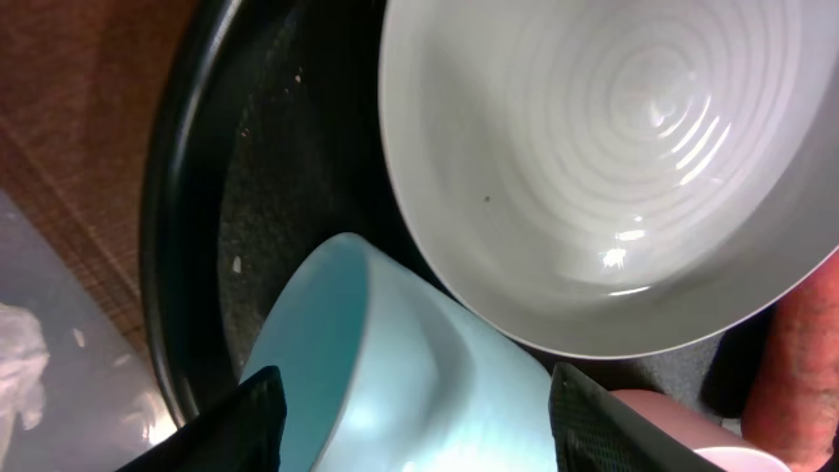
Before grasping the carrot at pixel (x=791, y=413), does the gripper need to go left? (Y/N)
N
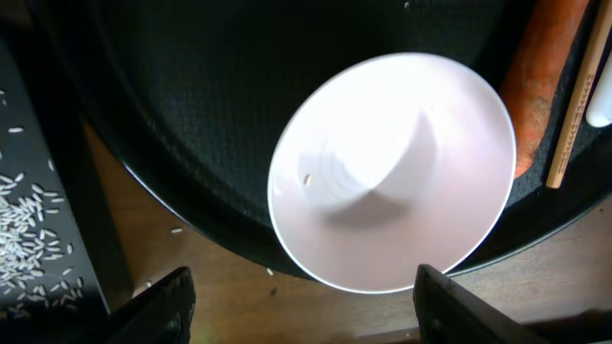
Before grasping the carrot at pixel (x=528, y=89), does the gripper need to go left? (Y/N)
N
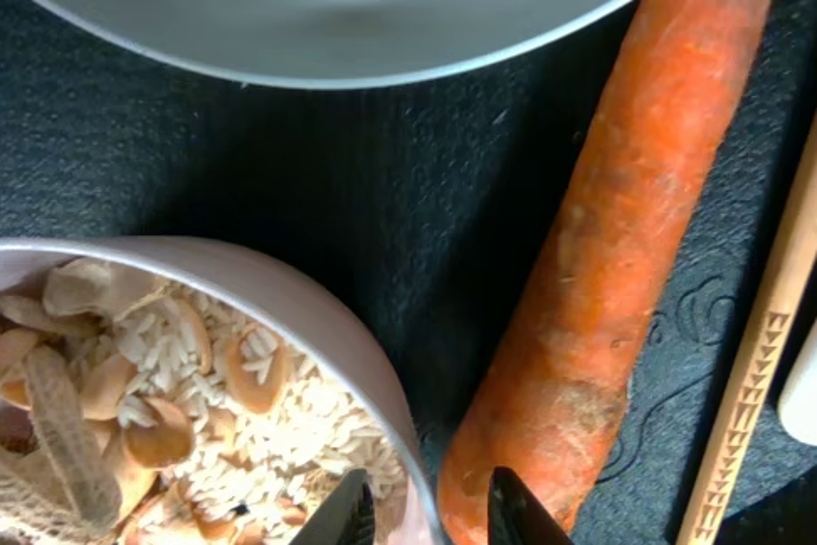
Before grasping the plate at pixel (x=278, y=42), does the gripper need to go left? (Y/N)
Y
